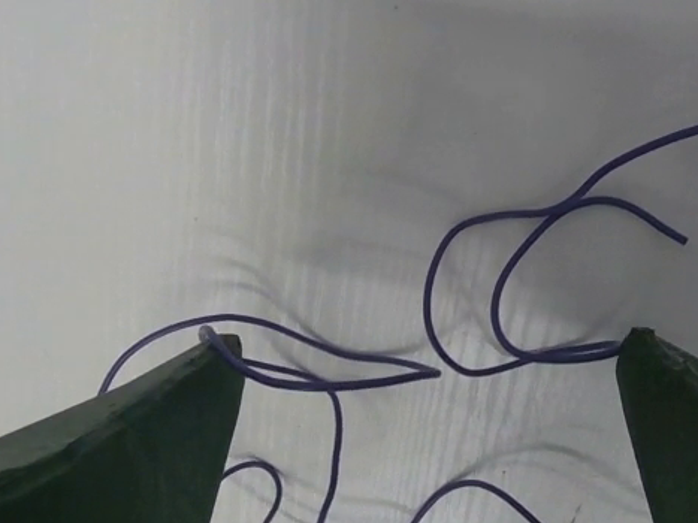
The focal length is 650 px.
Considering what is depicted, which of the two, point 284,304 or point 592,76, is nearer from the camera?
point 592,76

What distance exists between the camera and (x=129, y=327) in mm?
216

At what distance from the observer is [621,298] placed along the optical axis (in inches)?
5.71

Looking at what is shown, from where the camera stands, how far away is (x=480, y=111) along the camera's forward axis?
0.476 ft

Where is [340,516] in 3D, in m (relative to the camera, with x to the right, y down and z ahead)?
(-0.002, 0.081, 0.206)

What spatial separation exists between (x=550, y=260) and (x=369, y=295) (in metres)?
0.050

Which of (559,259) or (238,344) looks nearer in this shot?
(559,259)

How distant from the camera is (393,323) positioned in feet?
0.570

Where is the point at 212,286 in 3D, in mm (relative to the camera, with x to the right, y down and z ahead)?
(-39, 7, 195)

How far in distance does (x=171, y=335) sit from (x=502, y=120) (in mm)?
124

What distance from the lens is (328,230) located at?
0.173 meters

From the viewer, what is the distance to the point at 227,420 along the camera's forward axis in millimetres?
142

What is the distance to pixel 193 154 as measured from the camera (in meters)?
0.183

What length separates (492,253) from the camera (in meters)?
0.155

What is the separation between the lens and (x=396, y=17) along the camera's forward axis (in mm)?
146

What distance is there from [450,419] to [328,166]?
0.249 ft

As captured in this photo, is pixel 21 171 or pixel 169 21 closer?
pixel 169 21

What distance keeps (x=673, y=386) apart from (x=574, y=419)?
56mm

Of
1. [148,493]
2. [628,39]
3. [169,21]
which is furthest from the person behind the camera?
[169,21]

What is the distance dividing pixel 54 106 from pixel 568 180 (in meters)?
0.147

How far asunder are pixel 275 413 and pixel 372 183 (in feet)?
0.269

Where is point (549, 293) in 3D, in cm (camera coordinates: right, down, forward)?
(4.9, 0.8, 15.2)

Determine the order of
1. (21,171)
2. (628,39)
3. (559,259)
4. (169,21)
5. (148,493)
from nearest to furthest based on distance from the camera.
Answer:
(148,493) < (628,39) < (559,259) < (169,21) < (21,171)
